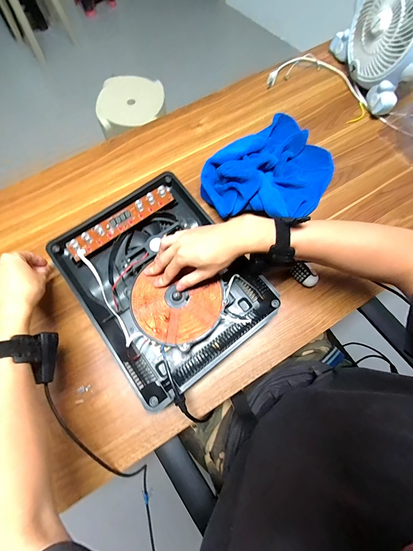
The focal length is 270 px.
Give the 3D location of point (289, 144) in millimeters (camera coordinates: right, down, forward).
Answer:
(182, -288, 589)

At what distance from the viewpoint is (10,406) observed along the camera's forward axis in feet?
0.957

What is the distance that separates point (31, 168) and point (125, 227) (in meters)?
1.571

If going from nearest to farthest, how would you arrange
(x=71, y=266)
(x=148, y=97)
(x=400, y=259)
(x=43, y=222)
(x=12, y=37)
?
(x=400, y=259) < (x=71, y=266) < (x=43, y=222) < (x=148, y=97) < (x=12, y=37)

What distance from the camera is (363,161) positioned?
63.7 centimetres

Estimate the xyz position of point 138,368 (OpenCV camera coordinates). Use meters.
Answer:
(-0.115, 0.157, 0.452)

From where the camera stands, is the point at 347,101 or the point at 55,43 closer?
the point at 347,101

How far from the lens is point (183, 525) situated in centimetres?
56.0

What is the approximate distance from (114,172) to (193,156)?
18.1cm

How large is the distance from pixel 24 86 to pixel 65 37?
19.96 inches

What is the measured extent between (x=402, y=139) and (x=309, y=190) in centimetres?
26.9

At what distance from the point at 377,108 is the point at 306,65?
0.237 m

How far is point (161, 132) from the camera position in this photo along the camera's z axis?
0.637 m

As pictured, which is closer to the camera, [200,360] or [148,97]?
[200,360]

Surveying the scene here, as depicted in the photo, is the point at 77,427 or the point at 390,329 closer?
the point at 77,427

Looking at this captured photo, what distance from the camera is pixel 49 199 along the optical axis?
0.566m

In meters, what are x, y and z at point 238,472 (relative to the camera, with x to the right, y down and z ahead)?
(0.045, 0.274, 0.374)

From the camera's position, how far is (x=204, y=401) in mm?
452

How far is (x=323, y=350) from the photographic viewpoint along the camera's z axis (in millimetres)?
636

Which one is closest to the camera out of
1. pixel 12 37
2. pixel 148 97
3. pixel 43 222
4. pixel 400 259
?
pixel 400 259

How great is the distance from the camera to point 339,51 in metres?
0.712

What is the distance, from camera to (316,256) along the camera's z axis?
372 millimetres

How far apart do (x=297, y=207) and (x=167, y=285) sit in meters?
0.313
